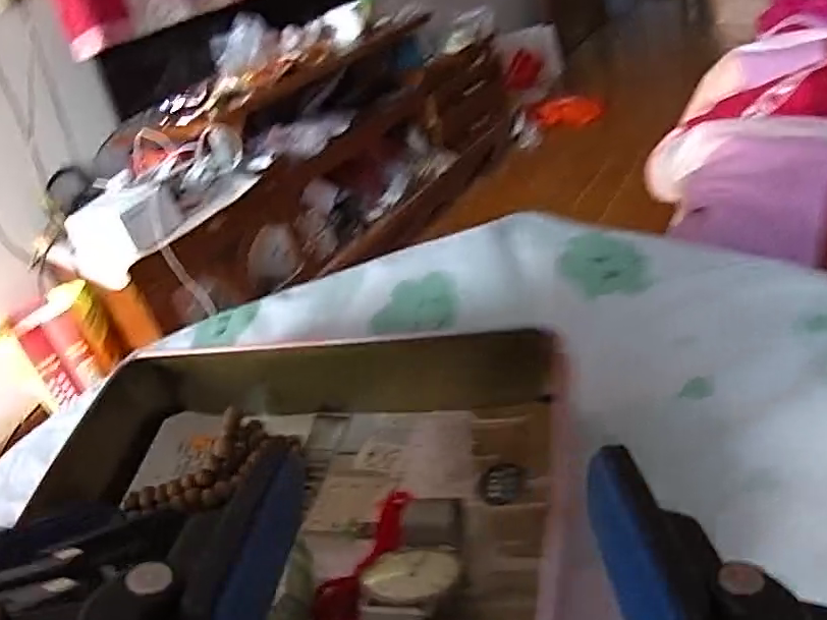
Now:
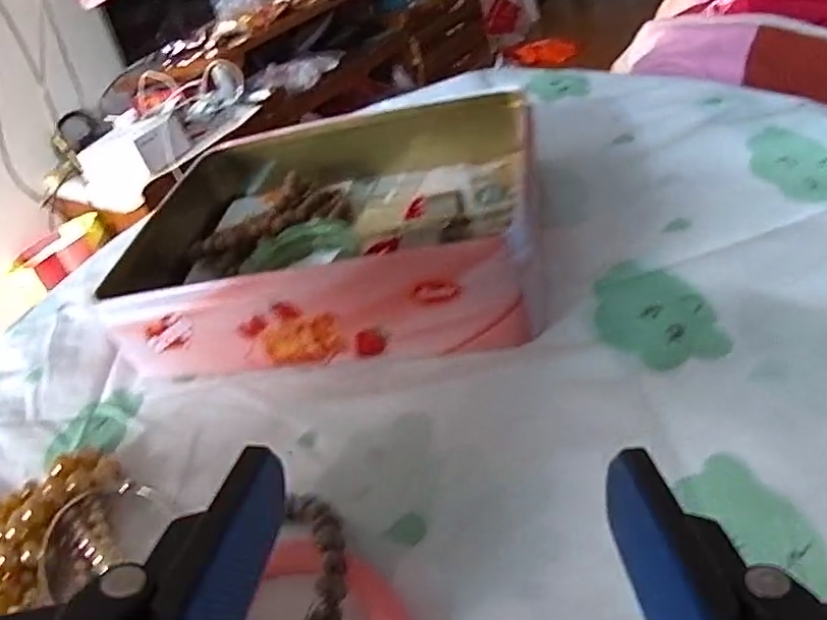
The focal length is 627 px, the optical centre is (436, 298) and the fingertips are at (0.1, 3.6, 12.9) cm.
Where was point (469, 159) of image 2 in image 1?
[475, 403]
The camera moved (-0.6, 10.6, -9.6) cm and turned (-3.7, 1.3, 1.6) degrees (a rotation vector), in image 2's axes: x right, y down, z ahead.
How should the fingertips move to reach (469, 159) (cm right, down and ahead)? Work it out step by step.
Same point in image 1: (475, 403)
Lens distortion: small
Without the rotation = (475, 403) rotated by (3.7, -1.3, -1.6) degrees = (463, 361)
Parallax in y = 361 - 159 = 202 px
Pixels from centre = 361 - 298 = 63 px
Depth = (focal length * move down - pixels from centre * move ahead) / parallax = (627 * 10.6 - 63 * (-9.6)) / 202 = (6646.2 - (-604.8)) / 202 = 7251 / 202 = 35.9 cm
Right of the camera ~ 1.9 cm
Down from the camera ~ -8.2 cm
From the fingertips = (right, down, depth) - fingertips = (1.9, -8.2, 35.9) - (0.1, 3.6, 12.9) = (1.8, -11.8, 23.0) cm
Between the fingers? no
